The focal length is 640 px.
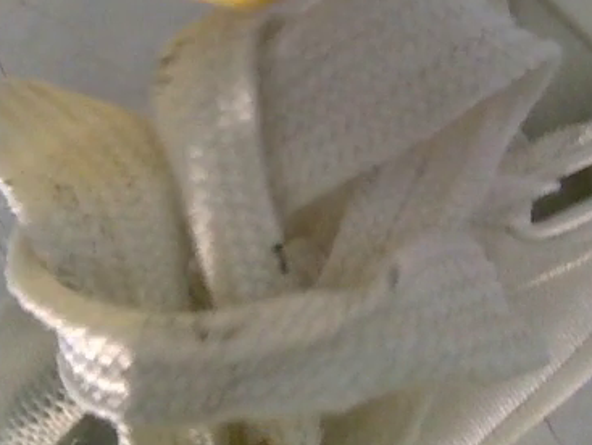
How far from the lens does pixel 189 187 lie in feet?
0.203

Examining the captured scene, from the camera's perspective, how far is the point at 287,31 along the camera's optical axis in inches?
2.43

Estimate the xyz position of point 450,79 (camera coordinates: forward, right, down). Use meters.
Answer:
(0.065, 0.016, -0.015)

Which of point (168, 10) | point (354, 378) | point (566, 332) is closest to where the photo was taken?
point (354, 378)

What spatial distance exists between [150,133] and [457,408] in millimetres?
76

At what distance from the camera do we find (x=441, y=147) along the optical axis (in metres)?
0.067

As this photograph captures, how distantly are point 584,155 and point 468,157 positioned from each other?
56 mm

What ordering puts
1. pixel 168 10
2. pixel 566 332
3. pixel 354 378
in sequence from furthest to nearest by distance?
pixel 168 10 → pixel 566 332 → pixel 354 378

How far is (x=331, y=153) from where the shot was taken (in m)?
0.064

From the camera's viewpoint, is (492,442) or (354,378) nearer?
(354,378)

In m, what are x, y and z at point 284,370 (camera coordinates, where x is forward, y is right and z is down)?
(0.059, -0.001, 0.014)

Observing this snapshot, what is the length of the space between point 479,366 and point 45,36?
0.513ft

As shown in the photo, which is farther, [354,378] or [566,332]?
[566,332]

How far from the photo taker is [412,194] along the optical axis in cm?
6.5

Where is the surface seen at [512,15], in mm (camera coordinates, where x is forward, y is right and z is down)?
(119, 41, -39)

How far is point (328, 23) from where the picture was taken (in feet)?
0.206

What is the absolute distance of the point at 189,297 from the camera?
6.6 centimetres

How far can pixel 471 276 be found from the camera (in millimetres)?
64

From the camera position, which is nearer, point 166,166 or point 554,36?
point 166,166

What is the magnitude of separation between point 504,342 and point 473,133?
22 mm

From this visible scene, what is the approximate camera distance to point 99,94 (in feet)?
0.562

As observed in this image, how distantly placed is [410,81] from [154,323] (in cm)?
3.5
